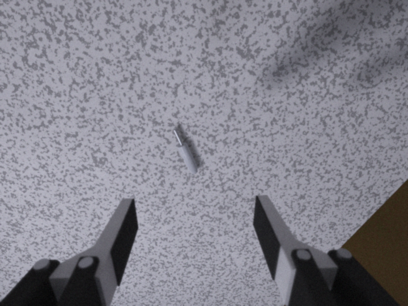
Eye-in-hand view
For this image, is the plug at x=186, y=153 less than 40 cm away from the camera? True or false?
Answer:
true
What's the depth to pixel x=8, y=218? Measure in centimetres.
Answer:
About 25.9 cm.
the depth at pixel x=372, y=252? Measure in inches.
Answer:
Depth: 63.5 in.
